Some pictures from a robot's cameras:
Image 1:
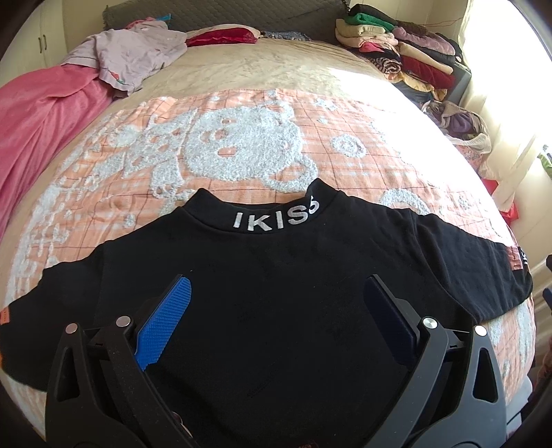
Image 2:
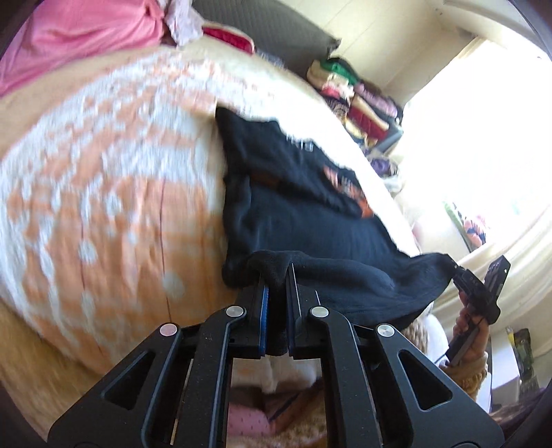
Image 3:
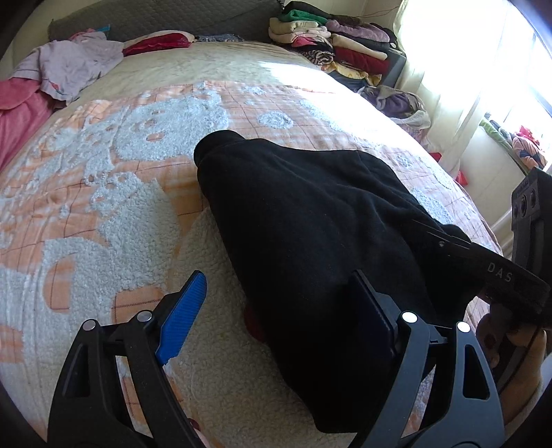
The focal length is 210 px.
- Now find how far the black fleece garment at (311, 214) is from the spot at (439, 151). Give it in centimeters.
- 158.2 centimetres
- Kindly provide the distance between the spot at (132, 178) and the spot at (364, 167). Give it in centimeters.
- 24.9 centimetres
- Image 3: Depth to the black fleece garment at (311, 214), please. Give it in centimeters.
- 14.0 centimetres
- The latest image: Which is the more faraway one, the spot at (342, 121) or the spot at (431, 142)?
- the spot at (431, 142)
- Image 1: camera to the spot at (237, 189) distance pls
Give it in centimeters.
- 24.8 centimetres
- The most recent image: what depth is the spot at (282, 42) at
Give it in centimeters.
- 117.2 centimetres
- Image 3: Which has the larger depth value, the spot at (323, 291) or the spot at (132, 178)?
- the spot at (132, 178)
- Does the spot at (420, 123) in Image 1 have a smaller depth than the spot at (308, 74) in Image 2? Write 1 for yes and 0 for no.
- 1
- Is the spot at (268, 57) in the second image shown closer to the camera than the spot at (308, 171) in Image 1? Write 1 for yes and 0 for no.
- 0
